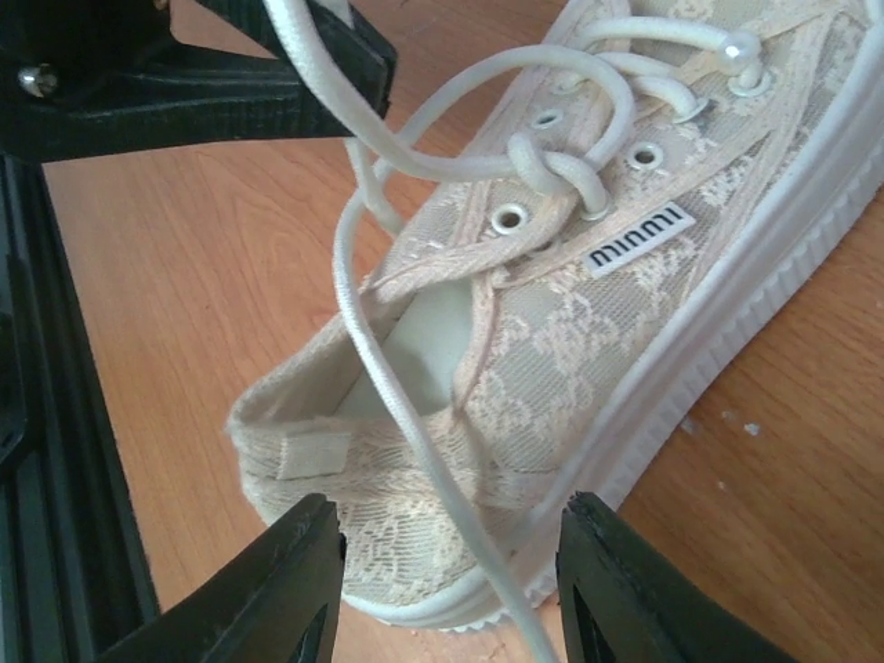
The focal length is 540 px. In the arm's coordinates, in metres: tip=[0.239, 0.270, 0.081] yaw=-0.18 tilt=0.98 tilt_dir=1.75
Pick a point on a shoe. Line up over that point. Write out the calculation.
Shoe: at (665, 176)
Spot straight below the gripper: (506, 534)
Gap right in the image ~ 0.044 m
Gap up in the image ~ 0.075 m
Image right, in the arm's axes = (cos(yaw), sin(yaw)) = (cos(-0.18), sin(-0.18)) = (0.984, -0.179)
Image up, in the arm's axes = (-sin(yaw), cos(yaw)) = (0.179, 0.984)
Move = gap right * image right + gap up * image up = 0.044 * (0.984, -0.179) + 0.075 * (0.179, 0.984) = (0.057, 0.066) m
Goal = tip + move = (0.239, 0.270) + (0.057, 0.066) = (0.296, 0.336) m
Distance to move = sqrt(0.057**2 + 0.066**2) = 0.087 m
Lined up already (within 0.02 m)? 0.087 >= 0.02, so no
